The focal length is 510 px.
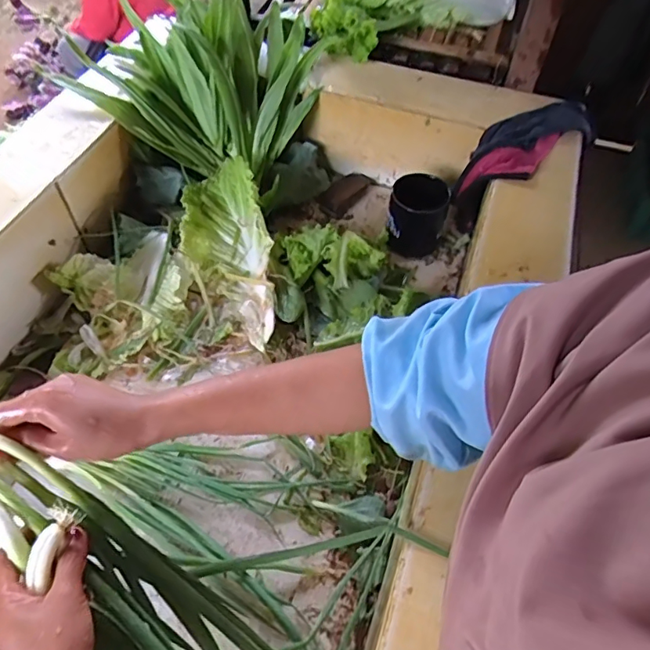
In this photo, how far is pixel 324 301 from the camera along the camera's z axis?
26.80 inches

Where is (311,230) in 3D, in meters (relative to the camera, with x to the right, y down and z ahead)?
(-0.019, -0.129, 0.700)

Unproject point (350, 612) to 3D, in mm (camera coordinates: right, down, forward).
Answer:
(24, 271, 482)

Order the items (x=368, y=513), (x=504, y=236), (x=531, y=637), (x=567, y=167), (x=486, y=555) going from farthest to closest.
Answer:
1. (x=567, y=167)
2. (x=504, y=236)
3. (x=368, y=513)
4. (x=486, y=555)
5. (x=531, y=637)

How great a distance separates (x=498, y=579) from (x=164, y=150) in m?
0.667

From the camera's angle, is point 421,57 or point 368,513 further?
point 421,57

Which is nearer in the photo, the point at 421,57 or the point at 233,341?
the point at 233,341

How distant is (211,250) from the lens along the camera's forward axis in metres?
0.702

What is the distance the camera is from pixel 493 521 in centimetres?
29.4

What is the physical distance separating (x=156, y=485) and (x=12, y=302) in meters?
0.284

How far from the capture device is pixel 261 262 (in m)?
0.686

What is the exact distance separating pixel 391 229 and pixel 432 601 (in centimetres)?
48.3

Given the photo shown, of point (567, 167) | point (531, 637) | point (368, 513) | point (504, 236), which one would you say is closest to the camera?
point (531, 637)

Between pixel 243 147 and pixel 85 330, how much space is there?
1.111 feet

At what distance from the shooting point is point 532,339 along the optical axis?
27.7 cm

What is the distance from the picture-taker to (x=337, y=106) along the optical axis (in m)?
0.739

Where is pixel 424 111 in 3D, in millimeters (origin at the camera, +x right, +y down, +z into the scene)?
(136, -292, 702)

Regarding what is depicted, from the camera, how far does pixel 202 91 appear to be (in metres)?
0.714

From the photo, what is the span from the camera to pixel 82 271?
0.651 meters

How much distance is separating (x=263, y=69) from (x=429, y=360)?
593mm

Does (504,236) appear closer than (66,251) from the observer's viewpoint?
Yes

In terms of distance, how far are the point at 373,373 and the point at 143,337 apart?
361mm

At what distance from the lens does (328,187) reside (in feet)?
2.651
